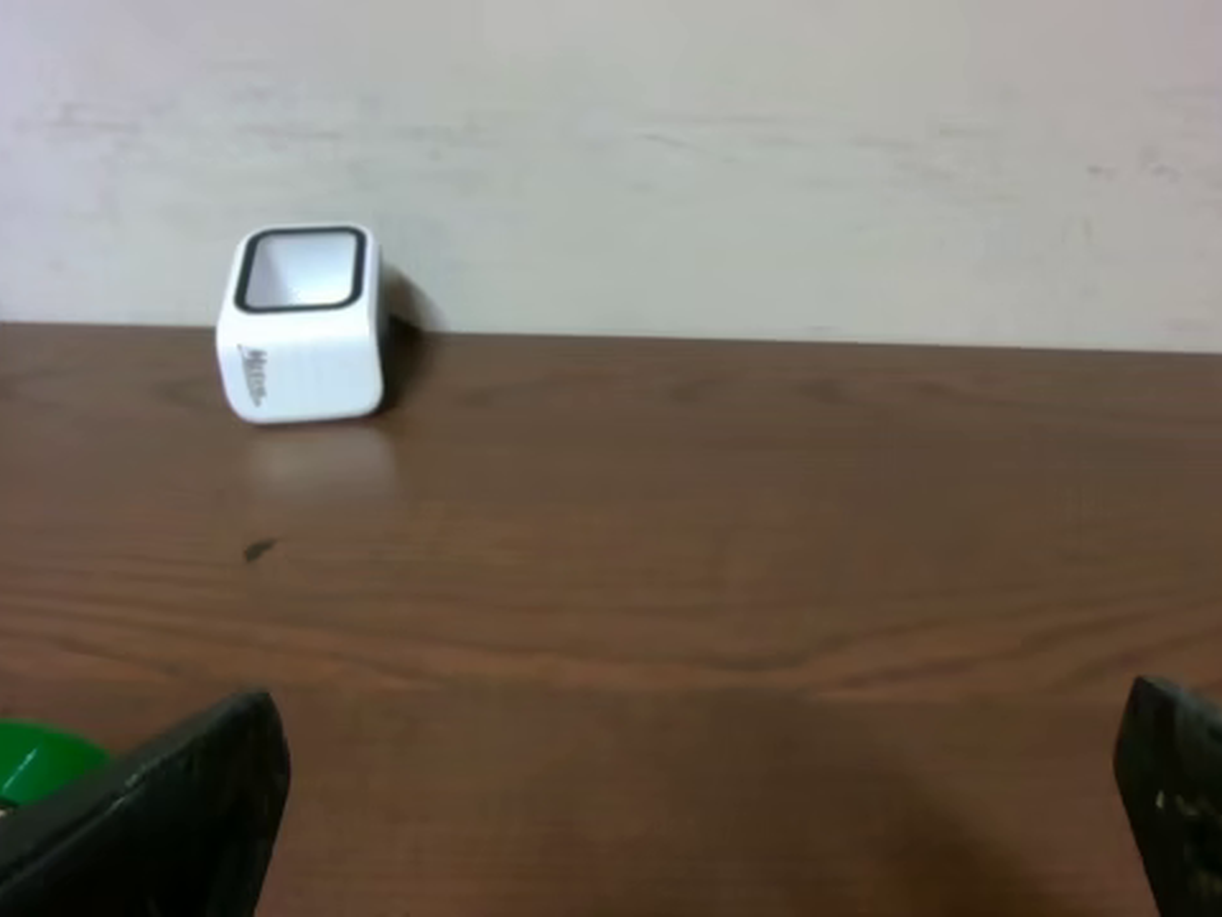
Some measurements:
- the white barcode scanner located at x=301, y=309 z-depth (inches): 18.8
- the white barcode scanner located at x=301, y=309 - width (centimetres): 9.0
